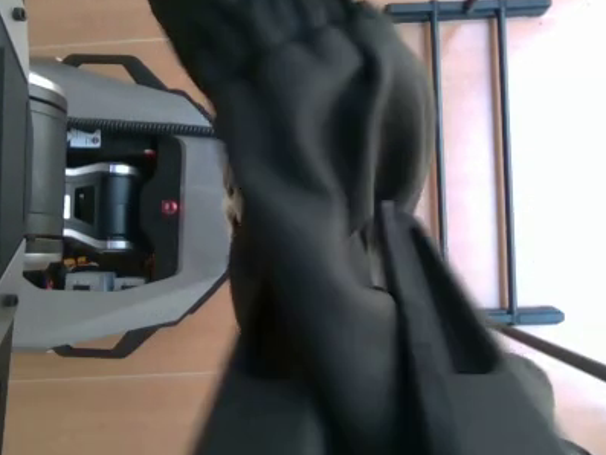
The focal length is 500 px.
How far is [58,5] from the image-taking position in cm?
127.0

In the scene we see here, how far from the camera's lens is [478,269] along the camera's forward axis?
113.3 cm

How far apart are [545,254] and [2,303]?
3.547 feet

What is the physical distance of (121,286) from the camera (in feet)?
3.380

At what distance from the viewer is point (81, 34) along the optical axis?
1.263m

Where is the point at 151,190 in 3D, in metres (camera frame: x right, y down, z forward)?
(-0.306, -0.076, 1.010)

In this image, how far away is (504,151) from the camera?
114.3 cm

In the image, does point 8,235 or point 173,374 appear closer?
point 8,235

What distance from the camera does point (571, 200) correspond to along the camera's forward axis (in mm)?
1120

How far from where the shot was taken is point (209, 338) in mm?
1192

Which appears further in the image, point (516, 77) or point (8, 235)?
point (516, 77)

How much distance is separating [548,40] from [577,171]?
1.016 feet

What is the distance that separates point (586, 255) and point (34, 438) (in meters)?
1.419

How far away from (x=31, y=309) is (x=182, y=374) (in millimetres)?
387

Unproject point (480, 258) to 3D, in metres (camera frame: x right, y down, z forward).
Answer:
(0.411, 0.073, 1.134)

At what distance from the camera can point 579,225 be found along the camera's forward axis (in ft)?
3.667

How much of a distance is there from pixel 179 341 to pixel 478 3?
1067 millimetres

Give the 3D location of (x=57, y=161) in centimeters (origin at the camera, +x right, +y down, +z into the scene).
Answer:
(-24.9, -6.7, 50.5)

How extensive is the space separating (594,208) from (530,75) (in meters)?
0.339

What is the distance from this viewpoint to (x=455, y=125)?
1.145 metres

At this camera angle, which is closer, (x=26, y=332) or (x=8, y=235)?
(x=8, y=235)
